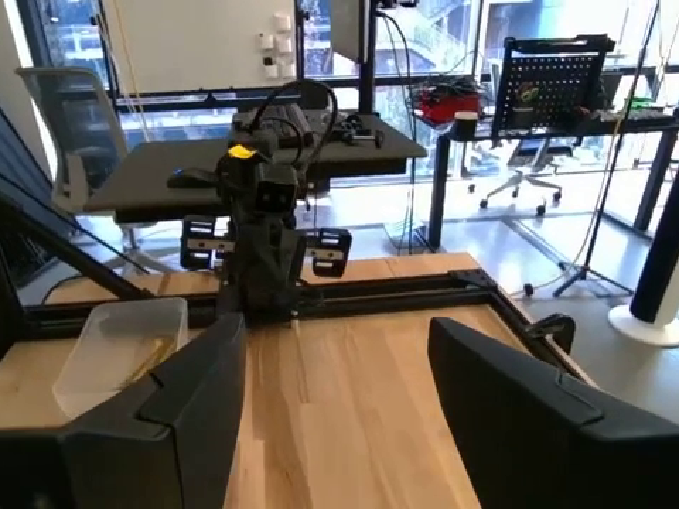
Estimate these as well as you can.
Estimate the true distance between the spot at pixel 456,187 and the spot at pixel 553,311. about 1.56 m
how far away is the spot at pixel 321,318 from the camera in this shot about 0.70 m
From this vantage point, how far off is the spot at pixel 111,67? about 2.83 m
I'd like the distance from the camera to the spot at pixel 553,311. about 2.28 m
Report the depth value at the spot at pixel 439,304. about 0.73 m
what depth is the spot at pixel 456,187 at about 3.61 m
